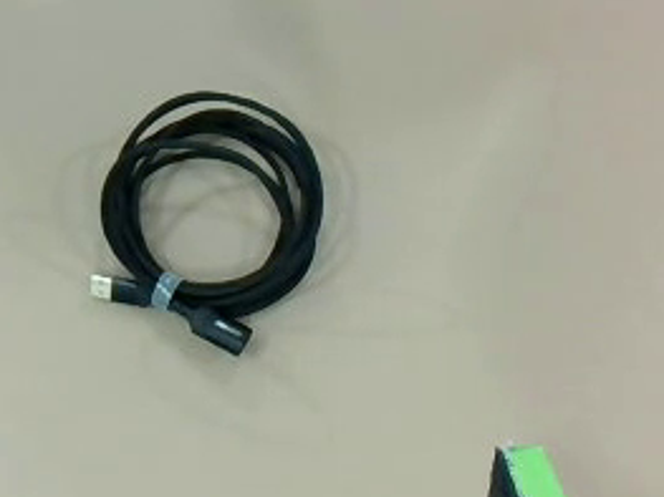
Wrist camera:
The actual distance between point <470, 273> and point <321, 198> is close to 9.8cm.
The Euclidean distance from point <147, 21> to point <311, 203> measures 16.7cm.
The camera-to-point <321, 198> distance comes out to 49.9cm.
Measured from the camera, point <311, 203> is 49.9cm away.
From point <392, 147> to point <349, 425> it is 16.3cm.
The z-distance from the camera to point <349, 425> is 49.9cm.
